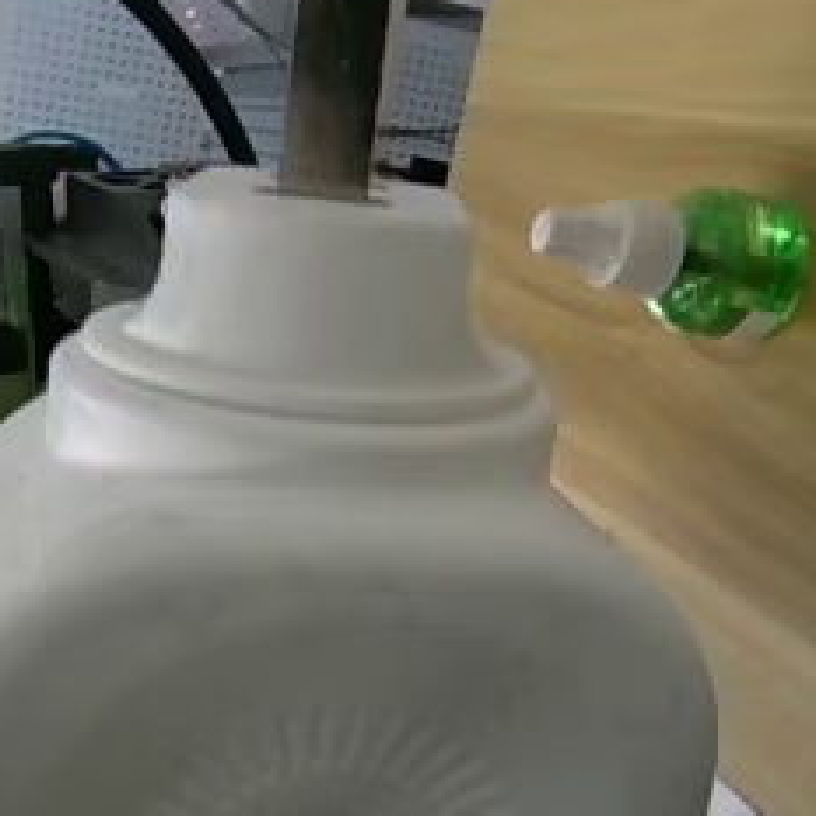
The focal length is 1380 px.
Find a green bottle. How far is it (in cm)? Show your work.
Pixel: (716, 257)
Edge pixels: (569, 264), (807, 264)
Apparent span = 807 − 569 = 238 px
Physical span ≈ 6.6 cm
Depth = focal length × physical span ÷ apparent span = 1380 × 6.6 ÷ 238 = 38.3 cm
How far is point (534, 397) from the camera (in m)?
0.092
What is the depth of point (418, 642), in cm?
8.3
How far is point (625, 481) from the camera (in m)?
0.469
